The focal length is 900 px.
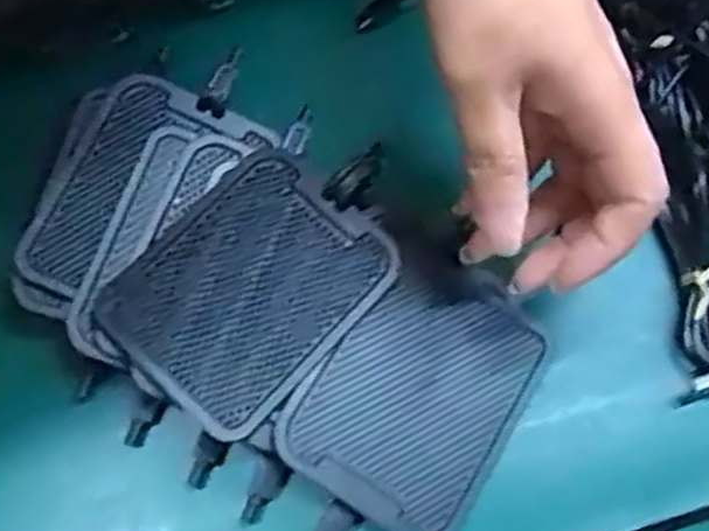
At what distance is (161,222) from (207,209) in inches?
0.73

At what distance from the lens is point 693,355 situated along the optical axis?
35.1cm

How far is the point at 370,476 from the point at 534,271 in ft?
0.33

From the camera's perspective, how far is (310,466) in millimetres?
339

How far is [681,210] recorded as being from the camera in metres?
0.36

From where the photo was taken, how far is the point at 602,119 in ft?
0.86

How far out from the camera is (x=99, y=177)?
1.235 feet

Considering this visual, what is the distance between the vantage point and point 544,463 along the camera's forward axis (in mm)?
350

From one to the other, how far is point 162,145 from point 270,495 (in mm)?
148

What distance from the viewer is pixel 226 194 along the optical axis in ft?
1.22

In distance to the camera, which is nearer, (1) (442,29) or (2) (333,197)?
(1) (442,29)

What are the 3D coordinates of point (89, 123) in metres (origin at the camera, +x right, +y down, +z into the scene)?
(-0.111, -0.060, 0.386)

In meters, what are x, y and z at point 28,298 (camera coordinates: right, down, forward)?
(-0.127, 0.012, 0.363)

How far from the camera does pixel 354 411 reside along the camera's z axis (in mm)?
348

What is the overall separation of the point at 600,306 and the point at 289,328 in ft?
0.42

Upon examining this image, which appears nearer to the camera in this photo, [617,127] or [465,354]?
[617,127]

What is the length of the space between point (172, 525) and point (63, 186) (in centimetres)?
14.2

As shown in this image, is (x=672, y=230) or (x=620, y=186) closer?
(x=620, y=186)

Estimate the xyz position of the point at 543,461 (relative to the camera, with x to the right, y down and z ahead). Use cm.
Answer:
(7.4, 7.7, 35.0)

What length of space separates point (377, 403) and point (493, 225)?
10.3 centimetres

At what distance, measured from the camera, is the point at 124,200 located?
0.37m
